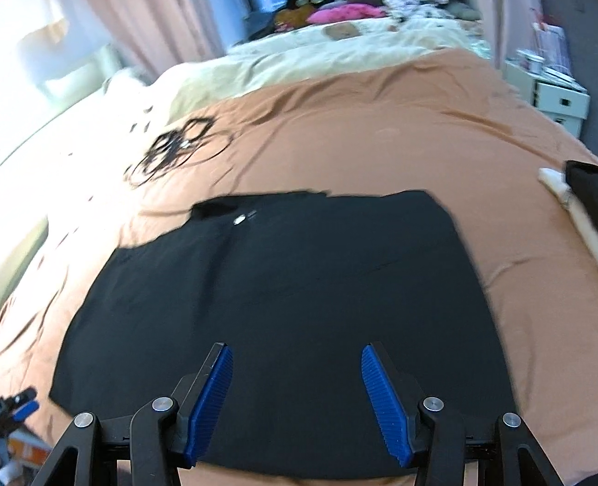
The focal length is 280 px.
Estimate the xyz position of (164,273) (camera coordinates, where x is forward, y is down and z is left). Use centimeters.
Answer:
(39.6, 4.2, 20.4)

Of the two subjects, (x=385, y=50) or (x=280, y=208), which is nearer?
(x=280, y=208)

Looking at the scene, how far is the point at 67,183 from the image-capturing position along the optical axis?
81.9 cm

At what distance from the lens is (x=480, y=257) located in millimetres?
296

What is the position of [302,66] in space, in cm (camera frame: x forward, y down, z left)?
(90.0, -65.2, -1.4)

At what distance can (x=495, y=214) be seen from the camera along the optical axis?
33.9 centimetres

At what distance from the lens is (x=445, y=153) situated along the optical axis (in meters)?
0.474

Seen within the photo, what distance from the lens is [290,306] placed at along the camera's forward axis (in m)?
0.309

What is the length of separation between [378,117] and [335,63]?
1.311 ft

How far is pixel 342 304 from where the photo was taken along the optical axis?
296 millimetres

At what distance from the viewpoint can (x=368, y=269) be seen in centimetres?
31.8

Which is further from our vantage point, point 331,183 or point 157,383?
point 331,183

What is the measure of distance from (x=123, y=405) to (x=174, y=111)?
1.087m

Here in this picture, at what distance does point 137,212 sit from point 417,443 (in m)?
0.753

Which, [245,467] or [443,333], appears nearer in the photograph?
[245,467]

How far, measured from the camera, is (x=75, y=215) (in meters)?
0.756

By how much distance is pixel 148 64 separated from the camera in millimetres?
1292

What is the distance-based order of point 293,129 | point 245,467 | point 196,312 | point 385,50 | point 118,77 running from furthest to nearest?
point 118,77 > point 385,50 > point 293,129 > point 196,312 > point 245,467

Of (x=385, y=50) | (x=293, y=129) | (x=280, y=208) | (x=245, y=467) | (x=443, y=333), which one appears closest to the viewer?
(x=245, y=467)

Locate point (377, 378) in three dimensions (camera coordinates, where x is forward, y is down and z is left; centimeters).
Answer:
(8.9, 4.7, -2.8)

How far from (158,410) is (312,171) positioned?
1.676ft

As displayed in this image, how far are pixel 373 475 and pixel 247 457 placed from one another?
0.117 metres

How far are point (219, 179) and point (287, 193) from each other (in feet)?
0.746
